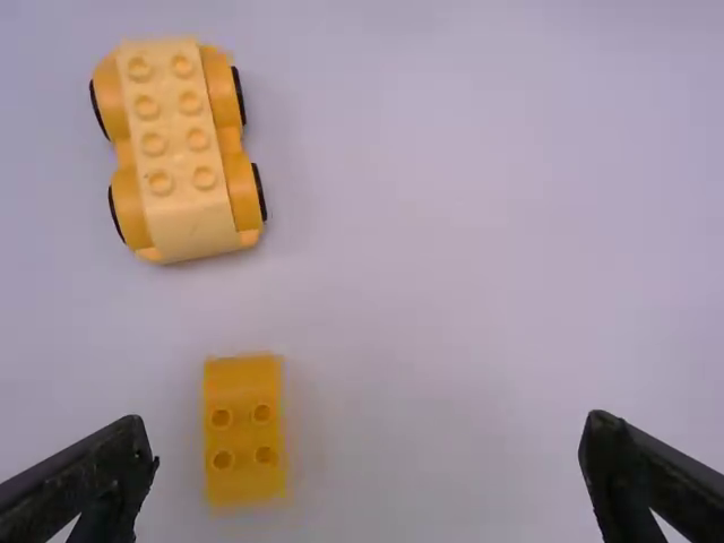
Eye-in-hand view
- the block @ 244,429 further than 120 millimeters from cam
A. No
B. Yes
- B
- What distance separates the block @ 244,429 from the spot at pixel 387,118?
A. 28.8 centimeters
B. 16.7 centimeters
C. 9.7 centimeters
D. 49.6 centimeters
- B
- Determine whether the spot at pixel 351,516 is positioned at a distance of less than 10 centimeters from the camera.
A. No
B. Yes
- A
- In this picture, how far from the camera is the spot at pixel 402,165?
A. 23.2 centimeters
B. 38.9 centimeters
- A
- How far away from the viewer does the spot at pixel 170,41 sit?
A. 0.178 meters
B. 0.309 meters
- A
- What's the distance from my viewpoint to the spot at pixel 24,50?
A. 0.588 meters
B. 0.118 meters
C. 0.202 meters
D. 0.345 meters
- C
